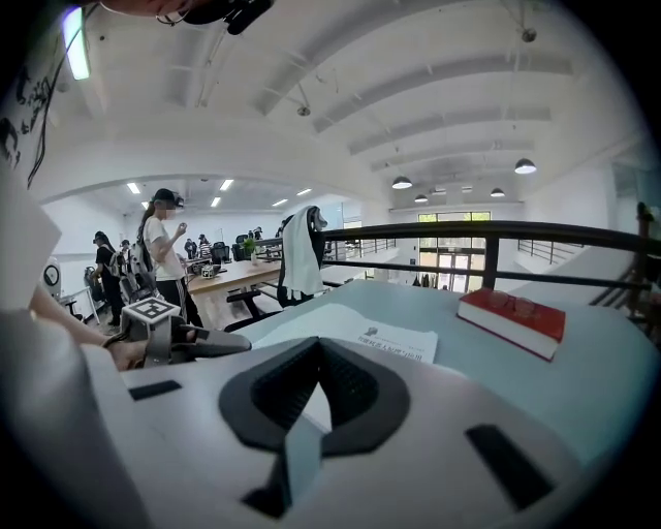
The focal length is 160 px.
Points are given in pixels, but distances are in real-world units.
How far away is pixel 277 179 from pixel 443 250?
6.448m

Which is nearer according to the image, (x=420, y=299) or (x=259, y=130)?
(x=420, y=299)

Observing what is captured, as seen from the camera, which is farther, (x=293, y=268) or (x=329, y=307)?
(x=293, y=268)

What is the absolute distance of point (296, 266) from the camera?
86.8 centimetres

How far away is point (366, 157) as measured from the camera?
452.0 cm

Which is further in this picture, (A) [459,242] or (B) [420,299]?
(A) [459,242]

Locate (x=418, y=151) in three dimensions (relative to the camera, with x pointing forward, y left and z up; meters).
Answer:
(3.889, -3.008, 3.574)

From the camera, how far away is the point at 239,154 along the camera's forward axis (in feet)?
7.477

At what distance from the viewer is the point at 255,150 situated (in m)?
2.478

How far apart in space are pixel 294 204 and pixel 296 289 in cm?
552.6

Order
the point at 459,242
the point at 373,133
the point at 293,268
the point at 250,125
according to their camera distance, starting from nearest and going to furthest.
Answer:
the point at 293,268, the point at 250,125, the point at 373,133, the point at 459,242

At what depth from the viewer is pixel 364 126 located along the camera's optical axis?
3147 millimetres

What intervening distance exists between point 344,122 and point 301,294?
4.207 m

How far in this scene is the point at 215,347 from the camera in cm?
16.7

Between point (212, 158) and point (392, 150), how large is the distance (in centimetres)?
482.7

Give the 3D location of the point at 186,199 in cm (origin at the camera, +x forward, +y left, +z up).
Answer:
(446.6, 515.5, 238.3)

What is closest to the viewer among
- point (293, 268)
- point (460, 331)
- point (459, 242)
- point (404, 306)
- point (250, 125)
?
point (460, 331)

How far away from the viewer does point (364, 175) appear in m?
4.977

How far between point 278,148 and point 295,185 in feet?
2.974

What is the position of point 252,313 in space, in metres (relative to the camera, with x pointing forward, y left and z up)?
(1.102, 0.547, -0.382)

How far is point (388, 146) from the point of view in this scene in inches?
149.43

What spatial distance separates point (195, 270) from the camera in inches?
50.99

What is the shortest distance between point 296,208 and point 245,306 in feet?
14.418
